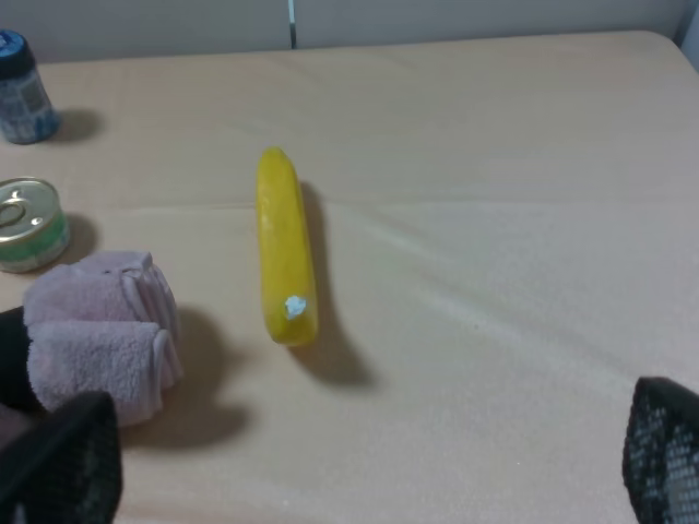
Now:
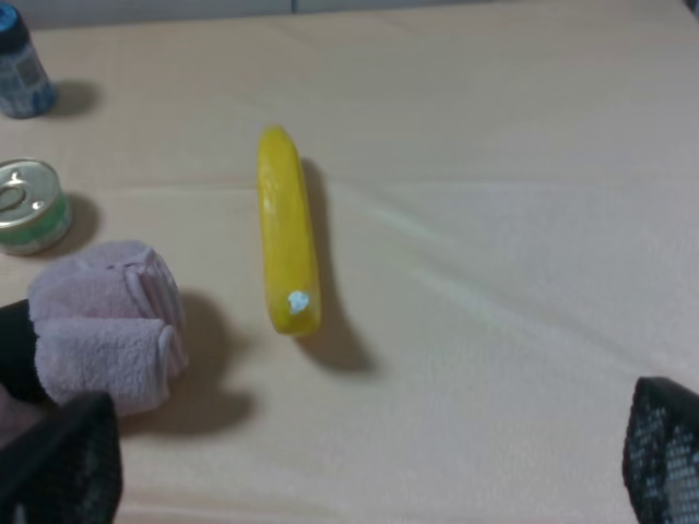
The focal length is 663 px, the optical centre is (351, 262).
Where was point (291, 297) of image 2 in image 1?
[287, 302]
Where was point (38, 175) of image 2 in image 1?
[38, 192]
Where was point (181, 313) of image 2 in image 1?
[178, 324]
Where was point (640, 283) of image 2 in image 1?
[638, 299]
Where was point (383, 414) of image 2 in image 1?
[382, 427]
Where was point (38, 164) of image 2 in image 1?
[39, 182]
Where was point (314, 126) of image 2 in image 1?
[312, 151]
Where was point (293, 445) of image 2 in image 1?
[289, 458]
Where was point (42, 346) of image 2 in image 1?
[35, 350]
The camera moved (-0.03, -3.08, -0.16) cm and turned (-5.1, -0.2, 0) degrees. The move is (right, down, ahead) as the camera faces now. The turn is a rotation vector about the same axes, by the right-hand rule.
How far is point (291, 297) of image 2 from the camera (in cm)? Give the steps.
Same point in image 1: (287, 302)
Lens distortion: small
Without the rotation = (287, 302) rotated by (5.1, 0.2, 0) degrees = (289, 243)
Parallax in y = 243 - 297 = -54 px
Pixels from centre = 243 - 262 = -19 px
Depth = (focal length * move down - pixels from centre * move ahead) / parallax = (663 * (-3.08) - (-19) * (-0.16)) / (-54) = (-2042.04 - 3.04) / (-54) = -2045.08 / (-54) = 37.9 cm
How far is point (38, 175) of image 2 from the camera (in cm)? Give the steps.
Same point in image 1: (38, 192)
Lens distortion: small
Without the rotation = (38, 192) rotated by (5.1, 0.2, 0) degrees = (37, 132)
Parallax in y = 132 - 175 = -43 px
Pixels from centre = 132 - 262 = -130 px
Depth = (focal length * move down - pixels from centre * move ahead) / parallax = (663 * (-3.08) - (-130) * (-0.16)) / (-43) = (-2042.04 - 20.8) / (-43) = -2062.84 / (-43) = 48.0 cm
